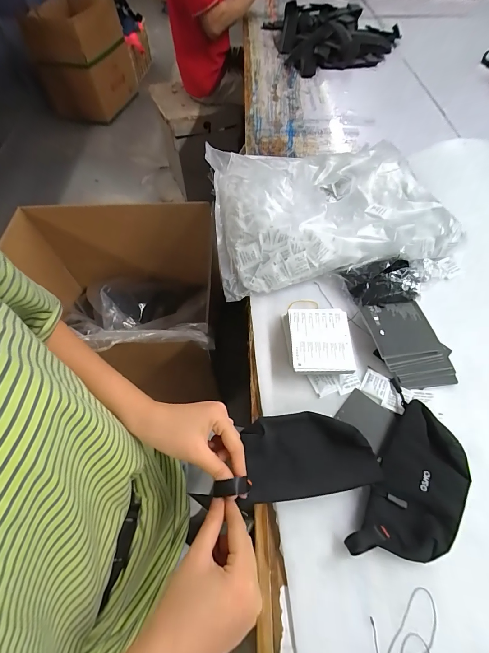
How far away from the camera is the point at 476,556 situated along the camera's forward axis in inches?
14.44

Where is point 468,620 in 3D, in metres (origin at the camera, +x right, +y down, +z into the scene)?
(0.247, 0.325, 0.333)

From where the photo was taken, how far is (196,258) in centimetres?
101.2

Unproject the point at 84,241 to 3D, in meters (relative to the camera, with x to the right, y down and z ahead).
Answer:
(-0.558, -0.296, 1.050)

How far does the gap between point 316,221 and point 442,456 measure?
16.20 inches

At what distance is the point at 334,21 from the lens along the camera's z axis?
4.616 feet

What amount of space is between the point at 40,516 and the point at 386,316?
50.3cm

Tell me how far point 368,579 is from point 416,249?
1.722ft

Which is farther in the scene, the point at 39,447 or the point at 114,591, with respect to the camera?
the point at 114,591

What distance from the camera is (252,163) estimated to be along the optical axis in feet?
2.153

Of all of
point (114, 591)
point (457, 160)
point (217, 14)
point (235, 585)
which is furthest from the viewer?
point (217, 14)

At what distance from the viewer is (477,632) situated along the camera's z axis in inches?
12.95

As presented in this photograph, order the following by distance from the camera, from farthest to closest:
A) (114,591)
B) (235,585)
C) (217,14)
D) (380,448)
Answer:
(217,14)
(380,448)
(114,591)
(235,585)

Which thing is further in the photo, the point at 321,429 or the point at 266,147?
the point at 266,147

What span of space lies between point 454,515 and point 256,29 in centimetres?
206.4

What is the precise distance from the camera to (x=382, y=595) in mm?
341

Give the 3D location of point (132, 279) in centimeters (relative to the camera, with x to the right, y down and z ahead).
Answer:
(-42.9, -17.9, 115.8)

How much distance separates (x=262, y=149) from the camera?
0.848m

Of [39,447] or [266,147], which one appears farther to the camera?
[266,147]

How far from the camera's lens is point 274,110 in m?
1.011

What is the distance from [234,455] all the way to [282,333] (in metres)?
0.256

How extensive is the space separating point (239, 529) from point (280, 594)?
14.9cm

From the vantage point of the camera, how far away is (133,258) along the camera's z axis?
3.533ft
